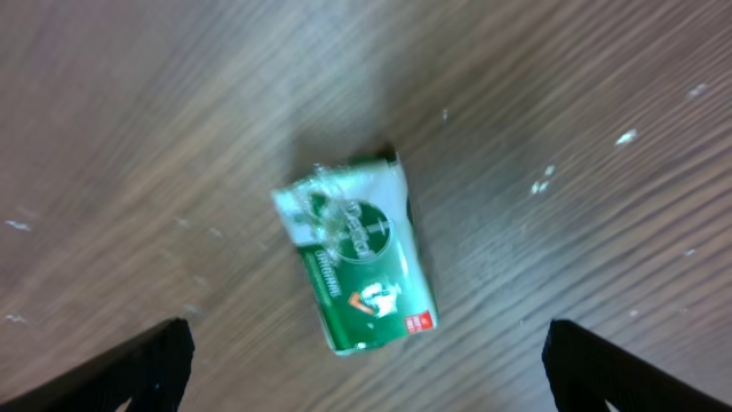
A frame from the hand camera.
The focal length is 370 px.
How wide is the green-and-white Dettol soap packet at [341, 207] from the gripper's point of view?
4.9 cm.
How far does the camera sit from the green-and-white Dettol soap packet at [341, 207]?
15.4 cm.
